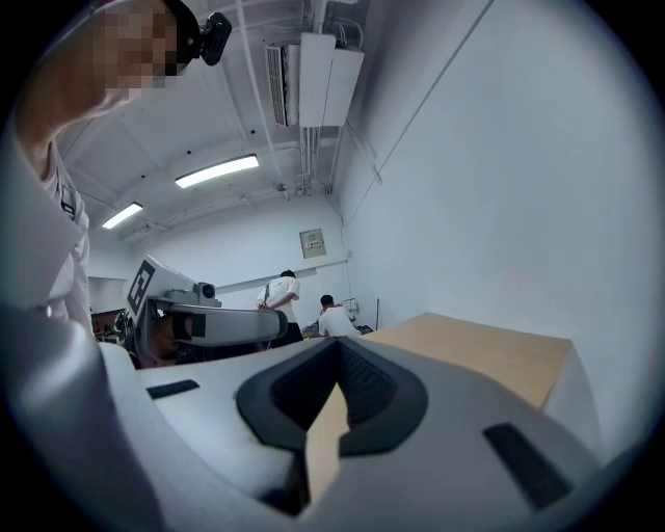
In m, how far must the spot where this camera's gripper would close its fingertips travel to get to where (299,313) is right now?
2.784

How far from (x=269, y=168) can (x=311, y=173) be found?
0.647 m

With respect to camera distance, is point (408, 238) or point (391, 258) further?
point (391, 258)

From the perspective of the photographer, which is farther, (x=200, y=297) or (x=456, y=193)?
(x=456, y=193)

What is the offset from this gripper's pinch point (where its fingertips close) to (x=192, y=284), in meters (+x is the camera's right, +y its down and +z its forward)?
(-0.161, -0.030, 0.041)

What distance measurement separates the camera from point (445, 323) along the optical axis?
829 mm

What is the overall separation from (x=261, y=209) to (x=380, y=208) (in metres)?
2.245

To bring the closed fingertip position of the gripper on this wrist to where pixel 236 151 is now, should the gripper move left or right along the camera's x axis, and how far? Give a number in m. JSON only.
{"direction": "left", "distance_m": 1.339}

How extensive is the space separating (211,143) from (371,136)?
198.0 centimetres

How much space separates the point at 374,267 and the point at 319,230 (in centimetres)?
136.1

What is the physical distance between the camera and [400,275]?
4.540 ft

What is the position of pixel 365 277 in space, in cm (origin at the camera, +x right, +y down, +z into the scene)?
(44.2, 19.7, 225.8)

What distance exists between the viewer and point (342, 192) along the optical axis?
7.732 ft

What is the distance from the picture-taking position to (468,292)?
718 mm

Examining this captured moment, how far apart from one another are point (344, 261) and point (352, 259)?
0.799 feet

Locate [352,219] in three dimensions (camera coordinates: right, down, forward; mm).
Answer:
(259, -651, 2224)

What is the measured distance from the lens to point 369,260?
1.986 meters

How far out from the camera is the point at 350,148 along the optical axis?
5.312 feet

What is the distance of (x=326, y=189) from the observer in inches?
107.15

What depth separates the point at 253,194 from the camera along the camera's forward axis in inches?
90.80

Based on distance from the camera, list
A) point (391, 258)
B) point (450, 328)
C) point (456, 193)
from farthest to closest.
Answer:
point (391, 258) > point (450, 328) > point (456, 193)

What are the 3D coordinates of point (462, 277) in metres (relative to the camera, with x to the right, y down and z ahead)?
(0.721, 0.076, 0.740)

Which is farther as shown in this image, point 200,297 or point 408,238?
point 408,238

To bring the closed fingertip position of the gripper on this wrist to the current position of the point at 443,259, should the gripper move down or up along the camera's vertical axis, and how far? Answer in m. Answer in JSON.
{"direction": "up", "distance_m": 0.086}

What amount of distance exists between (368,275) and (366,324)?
1.060 metres

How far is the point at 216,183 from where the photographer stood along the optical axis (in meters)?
2.025

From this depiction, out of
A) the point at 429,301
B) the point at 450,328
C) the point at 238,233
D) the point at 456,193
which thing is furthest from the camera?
the point at 238,233
